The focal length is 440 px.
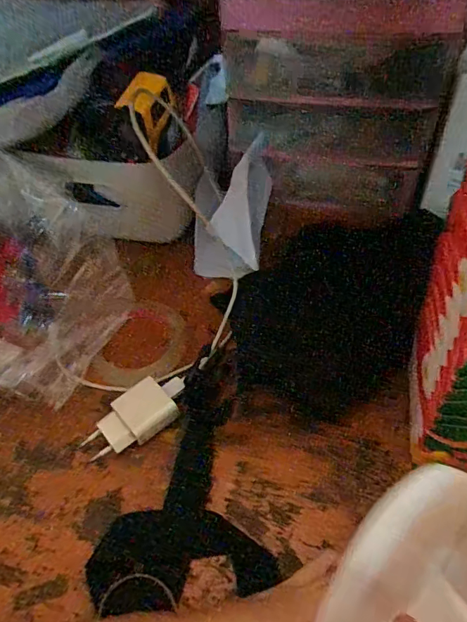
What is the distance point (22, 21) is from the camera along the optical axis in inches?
15.69

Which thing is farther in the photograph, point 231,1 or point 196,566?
point 231,1

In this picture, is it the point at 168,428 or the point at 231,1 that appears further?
the point at 231,1

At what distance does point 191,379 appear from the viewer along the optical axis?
1.217ft

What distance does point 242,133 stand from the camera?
18.64 inches

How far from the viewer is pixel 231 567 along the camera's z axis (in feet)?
0.977

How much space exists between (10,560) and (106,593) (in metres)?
0.082

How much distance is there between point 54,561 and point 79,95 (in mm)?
424

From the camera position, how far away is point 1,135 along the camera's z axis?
15.77 inches

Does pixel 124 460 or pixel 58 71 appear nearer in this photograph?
pixel 124 460

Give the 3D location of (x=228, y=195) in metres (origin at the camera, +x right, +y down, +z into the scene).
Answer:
(-0.005, -0.129, 0.489)

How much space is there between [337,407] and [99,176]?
1.148 feet

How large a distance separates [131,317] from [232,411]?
0.139 meters

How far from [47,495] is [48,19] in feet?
1.407

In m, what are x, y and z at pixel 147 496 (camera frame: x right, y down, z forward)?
(-0.064, 0.138, 0.323)

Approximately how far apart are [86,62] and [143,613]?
0.486 m

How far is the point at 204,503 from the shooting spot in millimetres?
322

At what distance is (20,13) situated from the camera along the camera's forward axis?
0.398 m

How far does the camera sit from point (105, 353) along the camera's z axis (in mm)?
402

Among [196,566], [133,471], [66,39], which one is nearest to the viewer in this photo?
[196,566]

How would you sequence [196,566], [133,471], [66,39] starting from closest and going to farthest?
1. [196,566]
2. [133,471]
3. [66,39]

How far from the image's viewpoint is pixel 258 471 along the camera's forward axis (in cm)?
34.0

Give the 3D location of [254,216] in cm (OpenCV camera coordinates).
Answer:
(2.3, -10.4, 48.1)
